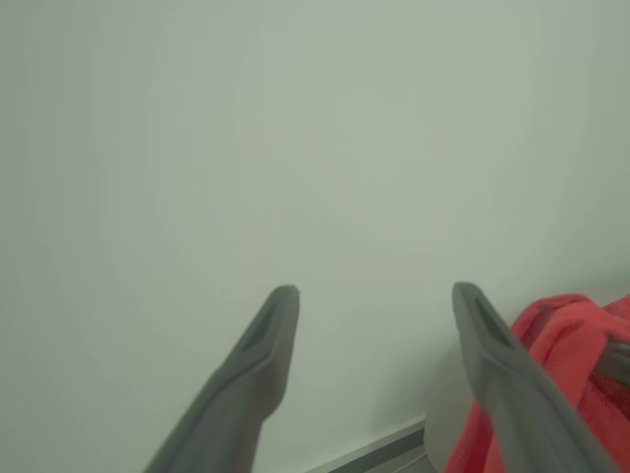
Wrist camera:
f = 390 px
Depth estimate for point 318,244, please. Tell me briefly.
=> Close to 589 mm.
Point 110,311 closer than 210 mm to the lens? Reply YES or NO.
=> NO
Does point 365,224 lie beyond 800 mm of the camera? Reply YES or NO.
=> NO
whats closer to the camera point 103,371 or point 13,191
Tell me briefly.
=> point 13,191
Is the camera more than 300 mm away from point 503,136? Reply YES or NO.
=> YES
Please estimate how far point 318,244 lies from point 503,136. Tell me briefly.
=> I get 396 mm.
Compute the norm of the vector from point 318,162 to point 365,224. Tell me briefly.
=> Just about 123 mm.
